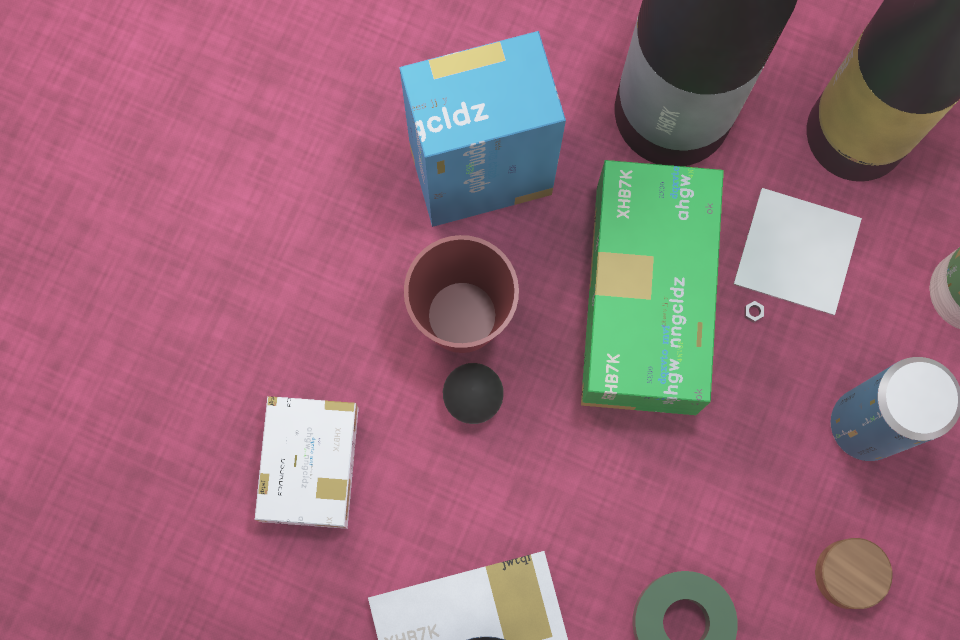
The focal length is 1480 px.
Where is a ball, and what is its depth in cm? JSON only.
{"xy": [473, 393], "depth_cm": 101.8}
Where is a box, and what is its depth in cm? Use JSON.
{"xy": [653, 288], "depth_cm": 100.7}
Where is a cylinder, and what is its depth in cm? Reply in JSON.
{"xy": [853, 573], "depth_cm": 101.5}
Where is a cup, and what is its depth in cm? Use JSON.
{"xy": [461, 292], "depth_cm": 107.2}
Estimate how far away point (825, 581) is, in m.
1.013
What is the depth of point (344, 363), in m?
1.065
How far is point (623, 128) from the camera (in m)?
1.084
